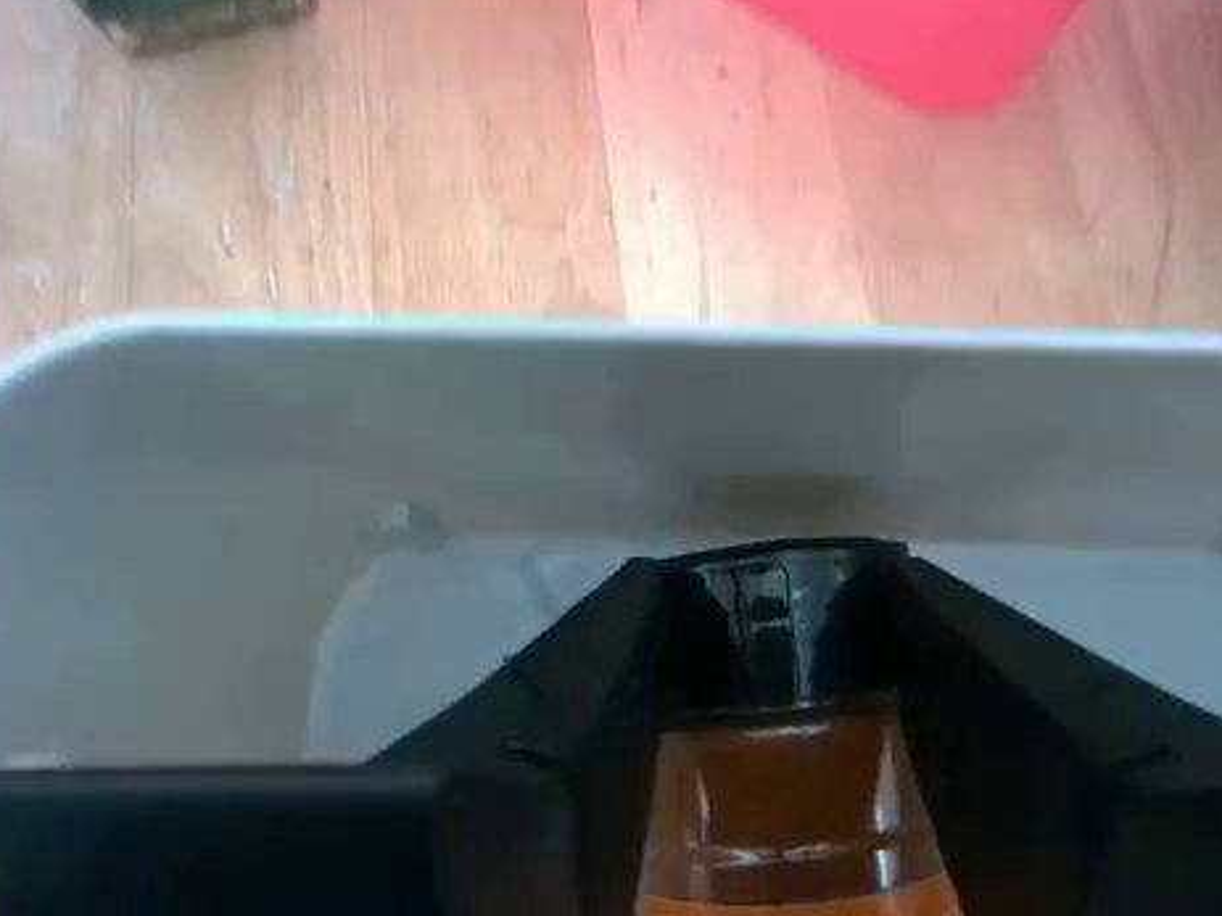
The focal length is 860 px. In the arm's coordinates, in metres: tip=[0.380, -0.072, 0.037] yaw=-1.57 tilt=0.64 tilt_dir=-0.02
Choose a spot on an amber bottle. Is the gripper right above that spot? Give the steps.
Amber bottle: at (764, 798)
Spot straight below the gripper: (774, 587)
Gap right in the picture ≈ -0.003 m
Gap up in the picture ≈ -0.023 m
Picture right, in the arm's axes = (cos(yaw), sin(yaw)) = (cos(-1.57), sin(-1.57)) = (0.001, -1.000)
Picture up, in the arm's axes = (-sin(yaw), cos(yaw)) = (1.000, 0.001)
Move = gap right × picture right + gap up × picture up = -0.003 × (0.001, -1.000) + (-0.023) × (1.000, 0.001) = (-0.023, 0.003) m
Target = tip + move = (0.380, -0.072) + (-0.023, 0.003) = (0.357, -0.069) m
Distance to move = √((-0.023)² + 0.003²) = 0.023 m
Lined up (within 0.02 m)? 0.023 ≥ 0.02, so no
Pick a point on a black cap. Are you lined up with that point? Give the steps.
Black cap: at (761, 613)
Spot straight below the gripper: (774, 587)
Gap right in the picture ≈ -0.004 m
Gap up in the picture ≈ -0.005 m
Picture right, in the arm's axes = (cos(yaw), sin(yaw)) = (cos(-1.57), sin(-1.57)) = (0.001, -1.000)
Picture up, in the arm's axes = (-sin(yaw), cos(yaw)) = (1.000, 0.001)
Move = gap right × picture right + gap up × picture up = -0.004 × (0.001, -1.000) + (-0.005) × (1.000, 0.001) = (-0.005, 0.004) m
Target = tip + move = (0.380, -0.072) + (-0.005, 0.004) = (0.375, -0.068) m
Distance to move = √((-0.005)² + 0.004²) = 0.006 m
Lined up (within 0.02 m)? 0.006 < 0.02, so yes
